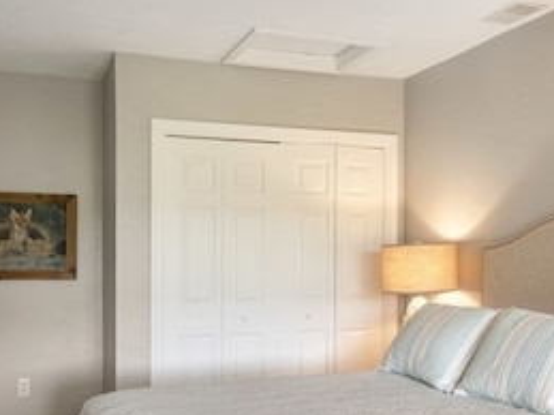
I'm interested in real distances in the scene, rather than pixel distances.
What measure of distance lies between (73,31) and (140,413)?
213 cm

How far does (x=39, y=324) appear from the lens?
4466 mm

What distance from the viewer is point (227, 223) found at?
13.9 ft

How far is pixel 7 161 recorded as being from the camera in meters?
4.48

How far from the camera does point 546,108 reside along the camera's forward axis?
338cm

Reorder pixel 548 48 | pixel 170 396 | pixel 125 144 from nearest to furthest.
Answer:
1. pixel 170 396
2. pixel 548 48
3. pixel 125 144

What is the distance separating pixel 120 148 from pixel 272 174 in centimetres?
93

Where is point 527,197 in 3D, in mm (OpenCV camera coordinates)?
(1258, -42, 3476)

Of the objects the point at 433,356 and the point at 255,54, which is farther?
the point at 255,54

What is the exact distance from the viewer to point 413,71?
14.7 ft

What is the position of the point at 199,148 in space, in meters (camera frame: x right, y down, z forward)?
(-0.46, -0.34, 4.18)

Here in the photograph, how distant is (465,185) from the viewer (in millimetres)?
3988

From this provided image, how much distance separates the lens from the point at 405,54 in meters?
4.09

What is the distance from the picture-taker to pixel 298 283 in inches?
172

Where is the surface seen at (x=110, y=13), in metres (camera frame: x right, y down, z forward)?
(-0.80, -0.92, 3.42)

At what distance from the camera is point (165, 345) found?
4.01m

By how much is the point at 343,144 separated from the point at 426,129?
533 mm

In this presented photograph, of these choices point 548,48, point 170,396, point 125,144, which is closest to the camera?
point 170,396

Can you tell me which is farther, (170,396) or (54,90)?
(54,90)

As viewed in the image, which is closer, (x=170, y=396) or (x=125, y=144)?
(x=170, y=396)

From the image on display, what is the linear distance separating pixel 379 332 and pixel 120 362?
170 cm

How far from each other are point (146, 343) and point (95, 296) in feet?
2.57

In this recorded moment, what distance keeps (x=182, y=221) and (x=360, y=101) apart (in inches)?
55.8
